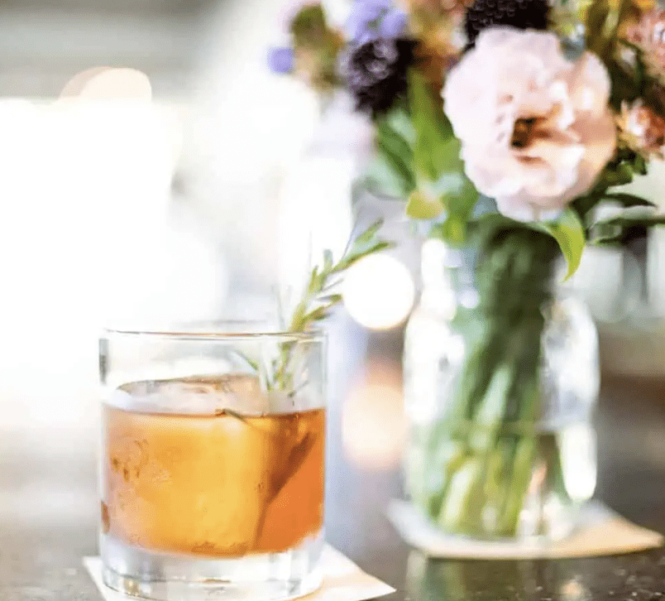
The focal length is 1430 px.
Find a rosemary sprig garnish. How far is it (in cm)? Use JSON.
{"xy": [322, 297], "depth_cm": 54.2}
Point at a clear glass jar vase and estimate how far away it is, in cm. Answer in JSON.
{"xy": [498, 401], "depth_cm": 61.7}
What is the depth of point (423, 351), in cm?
65.0
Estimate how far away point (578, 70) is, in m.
0.559
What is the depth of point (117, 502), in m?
0.520
